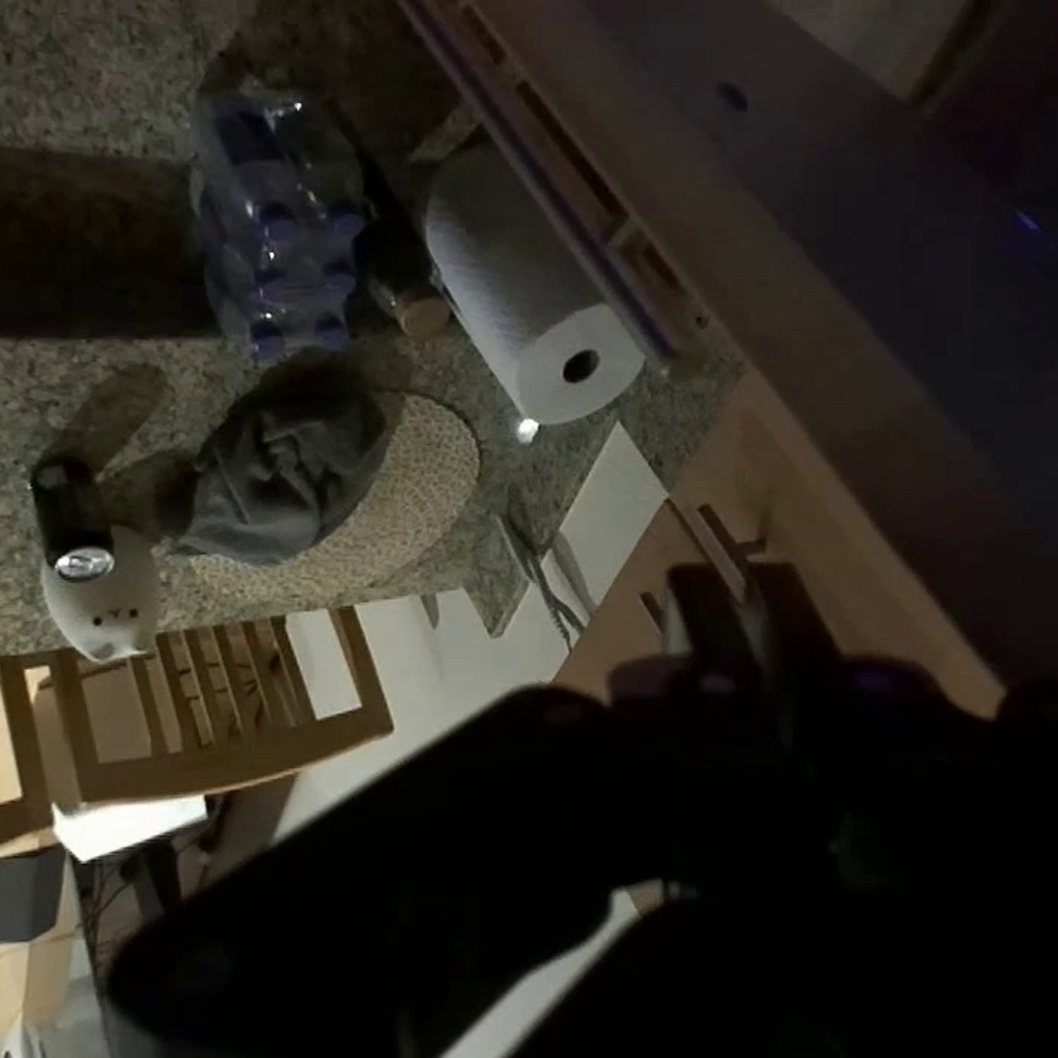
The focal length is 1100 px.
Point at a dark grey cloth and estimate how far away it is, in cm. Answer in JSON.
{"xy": [278, 480], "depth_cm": 116.3}
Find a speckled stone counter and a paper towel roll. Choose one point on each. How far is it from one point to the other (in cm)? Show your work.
Speckled stone counter: at (48, 375), depth ≈ 101.3 cm
Paper towel roll: at (526, 277), depth ≈ 107.7 cm
Difference in the image plane ≈ 45.3 cm
Depth difference = 107.7 − 101.3 = 6.4 cm
Distance = √(difference in the image plane² + depth difference²) = √(45.3² + 6.4²) = 45.7 cm
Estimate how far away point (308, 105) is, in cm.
101.2
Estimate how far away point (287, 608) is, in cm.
143.9
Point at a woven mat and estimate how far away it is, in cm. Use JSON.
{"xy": [432, 469], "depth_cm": 135.6}
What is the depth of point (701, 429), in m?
1.159
